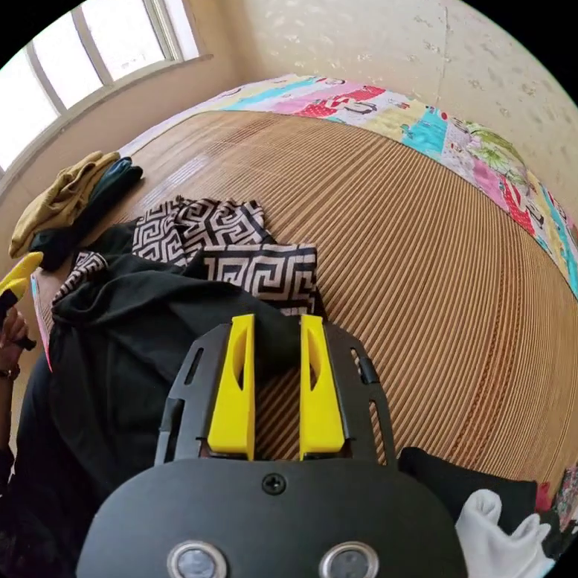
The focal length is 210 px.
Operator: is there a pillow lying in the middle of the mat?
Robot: No, there's no pillow there.
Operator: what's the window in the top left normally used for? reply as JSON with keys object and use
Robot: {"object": "window", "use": "letting in light and fresh air"}
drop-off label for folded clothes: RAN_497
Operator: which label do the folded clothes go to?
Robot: RAN_497
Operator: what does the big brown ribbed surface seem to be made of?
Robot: It looks like thin strips of bamboo.
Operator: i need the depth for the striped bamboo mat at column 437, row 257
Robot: 24.7 cm
